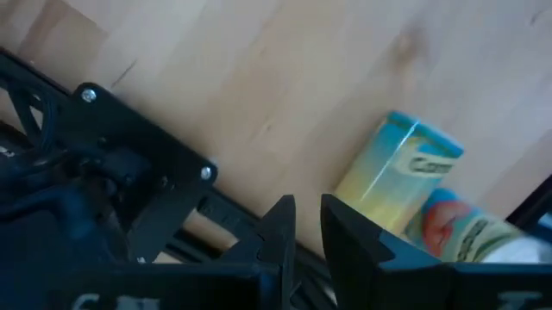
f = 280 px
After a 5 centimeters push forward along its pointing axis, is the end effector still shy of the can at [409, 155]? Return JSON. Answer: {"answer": true}
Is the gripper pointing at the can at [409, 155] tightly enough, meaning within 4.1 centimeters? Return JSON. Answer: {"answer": false}
